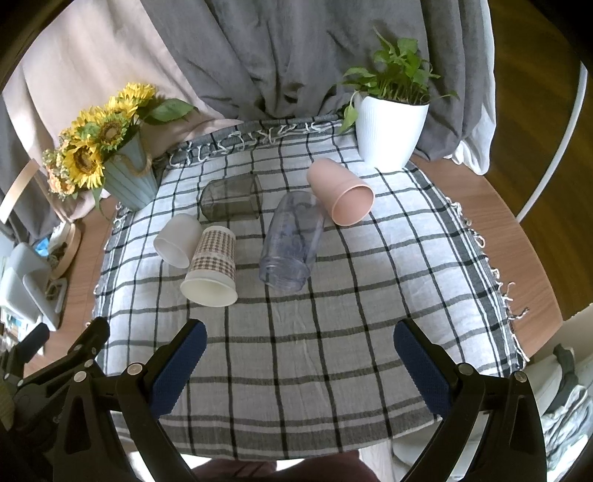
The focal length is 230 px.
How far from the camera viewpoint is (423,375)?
0.072m

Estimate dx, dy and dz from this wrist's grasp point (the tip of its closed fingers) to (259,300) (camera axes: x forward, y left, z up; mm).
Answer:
(166, 54, -23)

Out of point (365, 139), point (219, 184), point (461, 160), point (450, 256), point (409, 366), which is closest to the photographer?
point (409, 366)

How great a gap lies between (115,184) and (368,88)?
0.506 m

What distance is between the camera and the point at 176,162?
1.596 feet

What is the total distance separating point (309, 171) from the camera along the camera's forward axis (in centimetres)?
36.3

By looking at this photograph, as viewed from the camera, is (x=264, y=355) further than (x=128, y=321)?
No

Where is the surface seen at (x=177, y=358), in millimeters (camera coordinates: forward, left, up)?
(75, 49, -41)

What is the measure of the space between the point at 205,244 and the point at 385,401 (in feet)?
0.968

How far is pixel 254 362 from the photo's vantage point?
252 millimetres

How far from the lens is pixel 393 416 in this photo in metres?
0.198

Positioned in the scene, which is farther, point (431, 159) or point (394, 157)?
point (431, 159)

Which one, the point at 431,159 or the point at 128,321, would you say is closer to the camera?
the point at 128,321

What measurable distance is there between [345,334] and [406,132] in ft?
1.133

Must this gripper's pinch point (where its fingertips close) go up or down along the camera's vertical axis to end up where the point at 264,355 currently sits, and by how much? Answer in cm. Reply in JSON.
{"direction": "down", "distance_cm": 8.5}

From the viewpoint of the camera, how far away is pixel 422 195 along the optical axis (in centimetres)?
36.9

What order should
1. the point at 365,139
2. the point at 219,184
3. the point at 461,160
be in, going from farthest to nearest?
the point at 461,160, the point at 365,139, the point at 219,184

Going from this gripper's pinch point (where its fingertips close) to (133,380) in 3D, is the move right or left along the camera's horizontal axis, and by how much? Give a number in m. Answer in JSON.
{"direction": "left", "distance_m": 0.059}

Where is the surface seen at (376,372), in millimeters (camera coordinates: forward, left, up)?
(231, -90, -137)

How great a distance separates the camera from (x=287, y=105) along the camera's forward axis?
0.466 m

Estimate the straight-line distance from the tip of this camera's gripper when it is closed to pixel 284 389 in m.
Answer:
0.158

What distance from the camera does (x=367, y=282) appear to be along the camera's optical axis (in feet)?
0.967

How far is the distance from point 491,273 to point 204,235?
0.444 meters

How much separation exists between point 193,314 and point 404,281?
29.7 cm

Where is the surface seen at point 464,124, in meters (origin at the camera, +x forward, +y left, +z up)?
(0.338, -0.358, 0.284)

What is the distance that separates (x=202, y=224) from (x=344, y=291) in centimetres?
26.8

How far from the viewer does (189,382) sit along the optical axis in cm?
23.8
